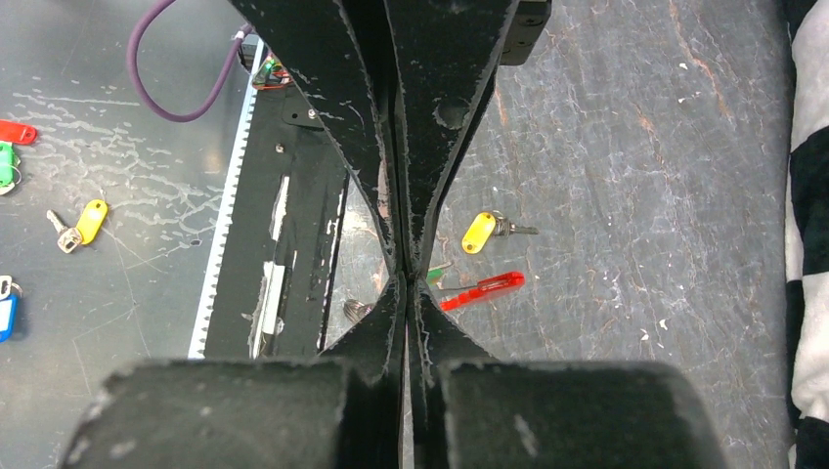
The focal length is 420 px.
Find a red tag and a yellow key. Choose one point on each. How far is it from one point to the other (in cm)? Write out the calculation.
Red tag: at (19, 134), depth ≈ 45.3 cm
Yellow key: at (96, 210), depth ≈ 43.7 cm
Gap across the image ≈ 12.6 cm
Depth gap = 45.3 − 43.7 = 1.6 cm
Total distance = √(gap across the image² + depth gap²) = √(12.6² + 1.6²) = 12.7 cm
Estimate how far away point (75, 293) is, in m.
0.42
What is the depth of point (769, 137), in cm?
49.4
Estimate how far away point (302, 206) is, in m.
0.45
